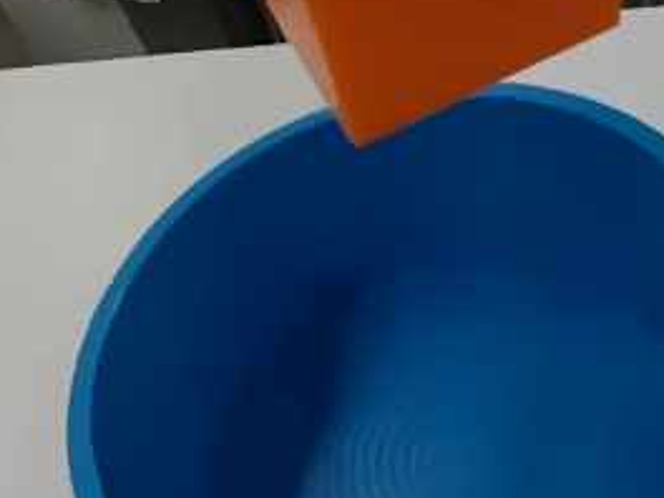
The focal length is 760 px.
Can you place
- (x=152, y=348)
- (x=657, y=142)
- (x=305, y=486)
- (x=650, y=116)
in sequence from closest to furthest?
1. (x=657, y=142)
2. (x=152, y=348)
3. (x=305, y=486)
4. (x=650, y=116)

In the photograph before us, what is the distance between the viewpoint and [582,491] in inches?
9.06

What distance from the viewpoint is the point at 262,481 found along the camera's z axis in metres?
0.257

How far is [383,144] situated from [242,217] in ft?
0.167

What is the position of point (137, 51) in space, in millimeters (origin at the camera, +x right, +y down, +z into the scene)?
(-366, -372, 1467)

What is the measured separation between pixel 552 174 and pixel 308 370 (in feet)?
0.373

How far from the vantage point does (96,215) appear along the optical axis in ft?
1.328

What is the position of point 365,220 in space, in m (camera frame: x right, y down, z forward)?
(0.012, -0.010, 0.269)

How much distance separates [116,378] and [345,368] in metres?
0.100

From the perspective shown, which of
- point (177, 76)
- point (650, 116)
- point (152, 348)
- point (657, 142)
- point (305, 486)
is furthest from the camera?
point (177, 76)

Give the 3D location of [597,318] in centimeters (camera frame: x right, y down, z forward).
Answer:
(8.8, 2.3, 25.1)

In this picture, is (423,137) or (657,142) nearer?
(657,142)

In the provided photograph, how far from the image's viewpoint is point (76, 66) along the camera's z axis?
508mm

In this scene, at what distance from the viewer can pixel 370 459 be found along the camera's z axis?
0.263 m

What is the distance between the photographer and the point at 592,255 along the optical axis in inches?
9.46

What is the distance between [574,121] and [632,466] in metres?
0.102

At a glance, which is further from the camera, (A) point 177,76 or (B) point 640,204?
(A) point 177,76

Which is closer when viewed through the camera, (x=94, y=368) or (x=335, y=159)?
(x=94, y=368)

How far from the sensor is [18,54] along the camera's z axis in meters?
2.502

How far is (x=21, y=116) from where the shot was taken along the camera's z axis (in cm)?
48.8

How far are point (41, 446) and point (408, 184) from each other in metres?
0.188

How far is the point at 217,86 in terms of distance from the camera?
447 mm

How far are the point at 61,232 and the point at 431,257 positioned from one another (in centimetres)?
21.3
